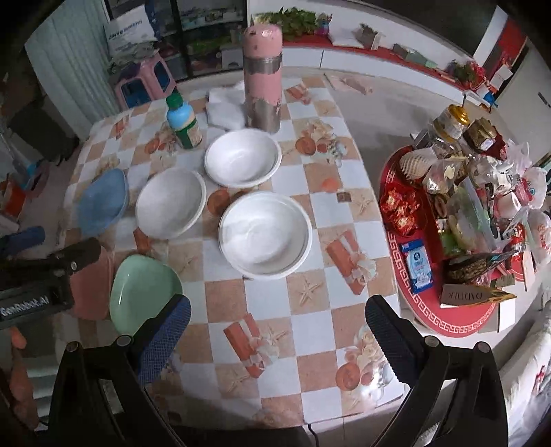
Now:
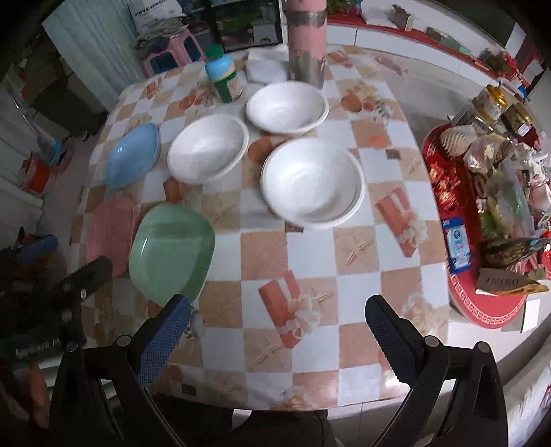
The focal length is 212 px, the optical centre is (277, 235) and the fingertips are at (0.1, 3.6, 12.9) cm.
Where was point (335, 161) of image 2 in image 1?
[285, 212]
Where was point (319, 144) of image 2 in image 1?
[270, 197]
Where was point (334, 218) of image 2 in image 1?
[285, 267]
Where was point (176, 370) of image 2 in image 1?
[161, 399]
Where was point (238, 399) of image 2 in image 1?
[218, 421]
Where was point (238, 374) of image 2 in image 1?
[214, 401]
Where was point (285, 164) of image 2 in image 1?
[240, 218]
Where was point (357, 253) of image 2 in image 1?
[308, 294]
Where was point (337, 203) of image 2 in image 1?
[288, 252]
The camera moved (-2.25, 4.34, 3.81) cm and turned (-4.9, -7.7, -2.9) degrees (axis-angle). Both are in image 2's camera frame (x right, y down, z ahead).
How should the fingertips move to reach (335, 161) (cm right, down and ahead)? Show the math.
Same point in image 1: (285, 212)
Lens distortion: too large to triangulate
Depth ≈ 27.7 cm
Right of the camera ≈ 8.2 cm
Down from the camera ≈ -10.3 cm
From the fingertips = (right, down, depth) - fingertips = (8.2, -10.3, 27.7) - (0.1, 3.6, 12.9) = (8.1, -13.9, 14.8) cm
Between the fingers? no
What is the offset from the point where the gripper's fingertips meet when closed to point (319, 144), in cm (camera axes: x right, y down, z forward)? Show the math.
Same point in image 1: (270, 197)
Lens distortion: too large to triangulate
Depth ≈ 27.1 cm
Right of the camera ≈ 5.8 cm
Down from the camera ≈ -12.5 cm
From the fingertips = (right, down, depth) - fingertips = (5.8, -12.5, 27.1) - (0.1, 3.6, 12.9) = (5.7, -16.1, 14.2) cm
Between the fingers? no
